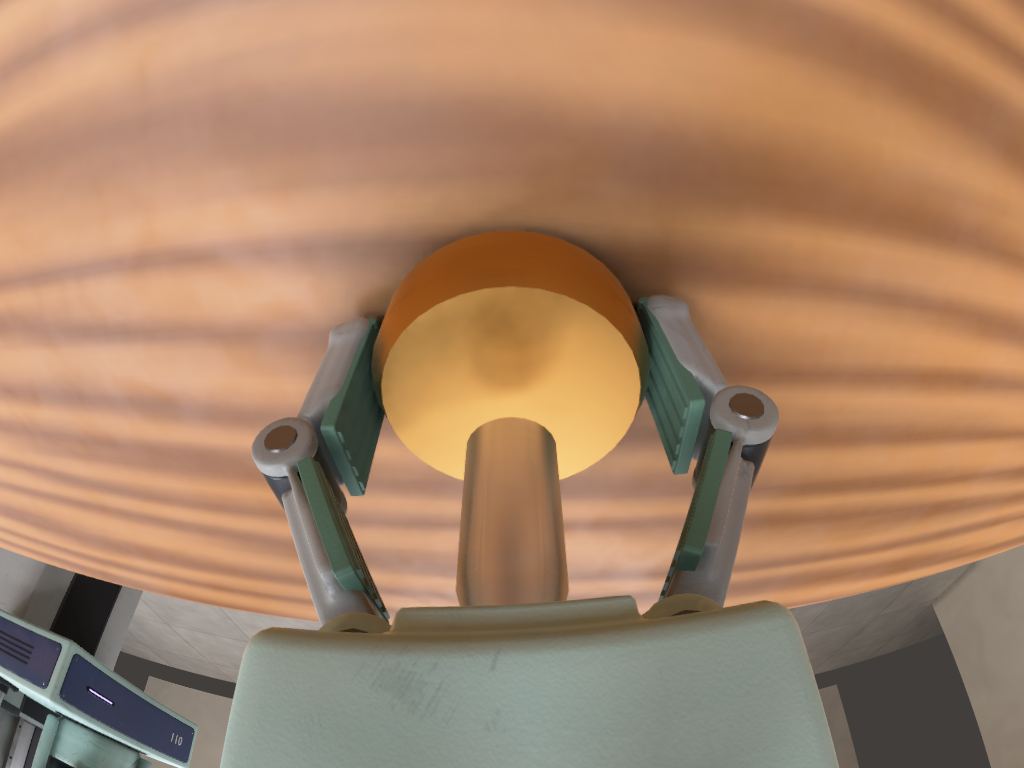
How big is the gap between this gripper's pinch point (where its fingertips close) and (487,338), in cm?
2.5

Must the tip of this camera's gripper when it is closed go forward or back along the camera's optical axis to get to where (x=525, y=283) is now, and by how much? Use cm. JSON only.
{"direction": "back", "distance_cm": 3.2}

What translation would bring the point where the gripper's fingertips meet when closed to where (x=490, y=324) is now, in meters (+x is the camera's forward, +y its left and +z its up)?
(-0.026, 0.004, 0.006)

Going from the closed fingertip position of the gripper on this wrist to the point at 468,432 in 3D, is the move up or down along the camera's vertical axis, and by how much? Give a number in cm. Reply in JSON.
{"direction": "down", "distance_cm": 1.9}

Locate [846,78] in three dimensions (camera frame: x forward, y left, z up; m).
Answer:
(0.095, -0.087, 0.079)

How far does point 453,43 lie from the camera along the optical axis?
0.096m

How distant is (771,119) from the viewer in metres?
0.105

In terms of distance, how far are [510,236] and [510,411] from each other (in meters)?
0.043

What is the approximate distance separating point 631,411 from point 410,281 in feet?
0.208

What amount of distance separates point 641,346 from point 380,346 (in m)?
0.063

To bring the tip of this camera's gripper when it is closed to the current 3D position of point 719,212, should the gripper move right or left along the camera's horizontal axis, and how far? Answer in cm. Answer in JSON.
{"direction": "right", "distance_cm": 5.5}

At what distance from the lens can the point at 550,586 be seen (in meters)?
0.078

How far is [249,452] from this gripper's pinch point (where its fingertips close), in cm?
11.5

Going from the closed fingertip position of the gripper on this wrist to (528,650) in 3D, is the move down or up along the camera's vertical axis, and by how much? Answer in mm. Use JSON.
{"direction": "down", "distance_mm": 36}

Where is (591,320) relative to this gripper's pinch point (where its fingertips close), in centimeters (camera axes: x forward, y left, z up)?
(-2.7, -1.8, 0.7)

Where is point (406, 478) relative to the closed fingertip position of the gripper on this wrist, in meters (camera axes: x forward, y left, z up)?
(0.049, 0.039, -0.042)

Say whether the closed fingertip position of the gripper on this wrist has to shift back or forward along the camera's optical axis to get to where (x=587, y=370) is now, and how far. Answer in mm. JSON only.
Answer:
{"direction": "back", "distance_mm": 18}

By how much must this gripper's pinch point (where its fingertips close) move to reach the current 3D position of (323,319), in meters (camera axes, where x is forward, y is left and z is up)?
(0.005, 0.055, 0.012)

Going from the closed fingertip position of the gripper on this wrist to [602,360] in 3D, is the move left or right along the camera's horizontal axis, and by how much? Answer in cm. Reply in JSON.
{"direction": "right", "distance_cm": 2.1}

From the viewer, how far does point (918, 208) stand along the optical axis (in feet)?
0.377
